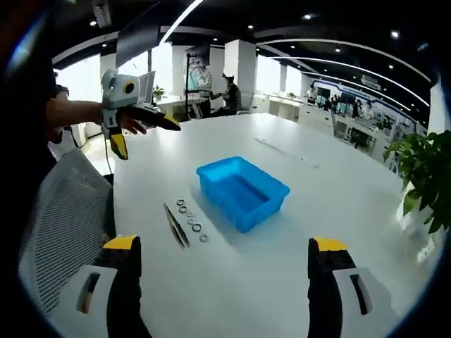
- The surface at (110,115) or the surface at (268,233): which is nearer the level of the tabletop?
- the surface at (268,233)
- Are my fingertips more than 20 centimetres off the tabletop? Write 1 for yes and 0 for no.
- 0
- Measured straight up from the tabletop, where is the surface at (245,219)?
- approximately 4.8 centimetres
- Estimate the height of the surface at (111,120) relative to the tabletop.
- approximately 18.3 centimetres
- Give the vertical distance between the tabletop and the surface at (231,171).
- approximately 1.8 centimetres
